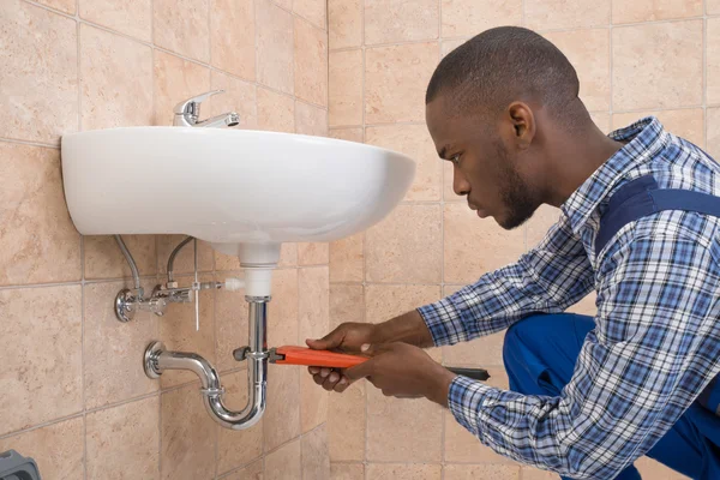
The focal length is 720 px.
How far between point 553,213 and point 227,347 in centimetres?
84

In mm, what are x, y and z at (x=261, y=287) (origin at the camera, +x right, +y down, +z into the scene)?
(-169, 81, 1219)

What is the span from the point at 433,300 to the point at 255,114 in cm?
65

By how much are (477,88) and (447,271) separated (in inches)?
32.6

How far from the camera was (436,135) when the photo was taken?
3.62 ft

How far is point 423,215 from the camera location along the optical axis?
5.98 feet

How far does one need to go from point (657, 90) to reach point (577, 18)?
0.25 m

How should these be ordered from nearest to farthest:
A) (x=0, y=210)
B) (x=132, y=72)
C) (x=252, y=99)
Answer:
(x=0, y=210) < (x=132, y=72) < (x=252, y=99)

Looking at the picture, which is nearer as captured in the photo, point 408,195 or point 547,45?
point 547,45

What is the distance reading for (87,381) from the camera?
3.62ft

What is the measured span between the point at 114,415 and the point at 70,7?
25.1 inches

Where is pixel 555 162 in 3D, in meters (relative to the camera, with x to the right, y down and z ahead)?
(0.28, -0.11, 1.04)

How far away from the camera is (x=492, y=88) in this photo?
1028mm

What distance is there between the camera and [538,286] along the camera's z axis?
52.4 inches

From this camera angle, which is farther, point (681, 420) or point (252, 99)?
point (252, 99)

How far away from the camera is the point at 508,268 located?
1.37 metres

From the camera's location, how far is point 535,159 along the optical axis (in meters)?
1.04

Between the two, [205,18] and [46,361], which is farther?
[205,18]

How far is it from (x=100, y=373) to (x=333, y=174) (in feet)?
1.64

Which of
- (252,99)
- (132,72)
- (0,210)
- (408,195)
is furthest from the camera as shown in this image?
(408,195)

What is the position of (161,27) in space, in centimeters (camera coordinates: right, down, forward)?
(-35, -37, 125)

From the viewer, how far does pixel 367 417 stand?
6.13ft

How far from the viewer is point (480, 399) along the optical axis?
999 mm
